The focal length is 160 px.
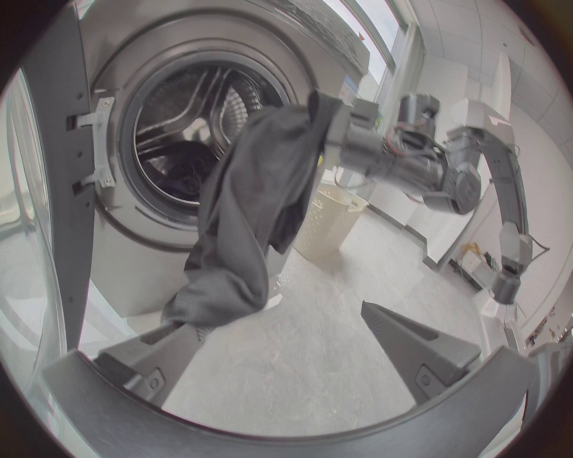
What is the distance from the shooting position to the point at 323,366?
0.374 m

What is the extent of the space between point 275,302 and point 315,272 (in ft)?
0.896

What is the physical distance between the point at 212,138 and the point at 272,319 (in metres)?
0.629

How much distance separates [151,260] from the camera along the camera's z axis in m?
0.258

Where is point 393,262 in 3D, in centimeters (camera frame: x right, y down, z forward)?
(85.1, 26.6, 107.3)

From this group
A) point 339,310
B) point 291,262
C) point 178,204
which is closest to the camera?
point 178,204

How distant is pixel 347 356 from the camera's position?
41.3cm

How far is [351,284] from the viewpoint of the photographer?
72.8cm

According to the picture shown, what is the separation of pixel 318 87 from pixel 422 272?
63.15 inches

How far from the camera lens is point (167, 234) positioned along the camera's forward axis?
0.847 ft

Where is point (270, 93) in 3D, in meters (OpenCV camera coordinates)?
(-0.030, -0.251, 0.229)

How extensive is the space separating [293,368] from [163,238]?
476 millimetres

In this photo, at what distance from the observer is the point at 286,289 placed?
0.600m

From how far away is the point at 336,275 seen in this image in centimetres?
76.0

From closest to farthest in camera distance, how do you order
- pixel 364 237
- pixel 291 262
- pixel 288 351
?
pixel 288 351
pixel 291 262
pixel 364 237

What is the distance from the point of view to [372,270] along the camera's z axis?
88.9cm

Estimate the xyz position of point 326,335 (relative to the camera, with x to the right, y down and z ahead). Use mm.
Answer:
(141, 375, 470)

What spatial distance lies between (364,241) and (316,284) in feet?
2.502

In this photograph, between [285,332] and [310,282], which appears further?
[310,282]

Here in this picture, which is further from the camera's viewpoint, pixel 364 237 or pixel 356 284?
pixel 364 237

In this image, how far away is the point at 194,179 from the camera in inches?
13.66

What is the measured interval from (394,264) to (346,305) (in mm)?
742

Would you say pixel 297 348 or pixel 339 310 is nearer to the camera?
pixel 297 348
